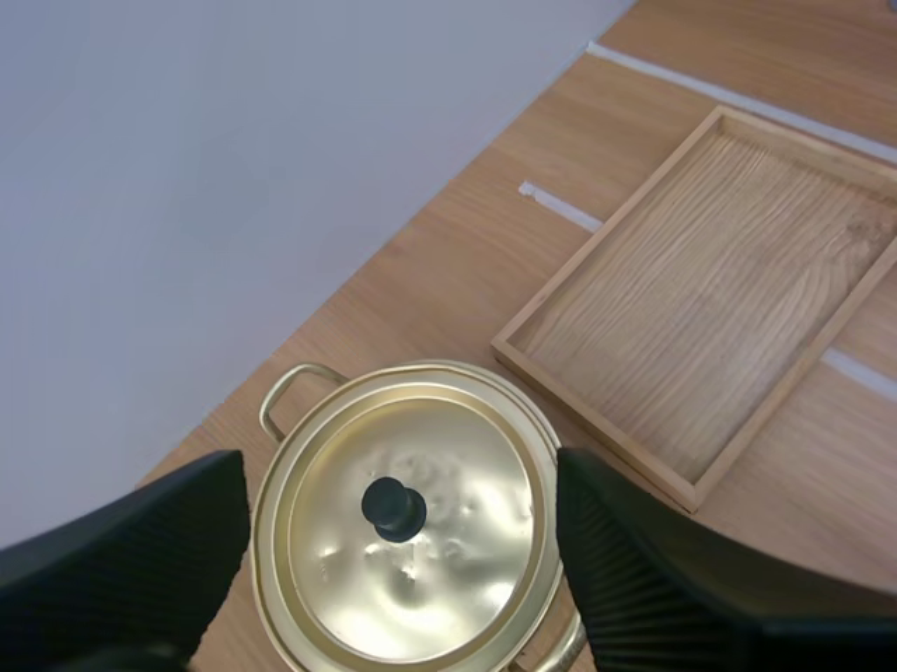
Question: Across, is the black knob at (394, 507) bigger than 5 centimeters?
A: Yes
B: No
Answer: B

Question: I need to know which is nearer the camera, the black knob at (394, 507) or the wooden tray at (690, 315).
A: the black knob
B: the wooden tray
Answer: A

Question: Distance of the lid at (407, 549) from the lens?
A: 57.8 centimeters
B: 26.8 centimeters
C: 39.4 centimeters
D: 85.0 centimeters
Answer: B

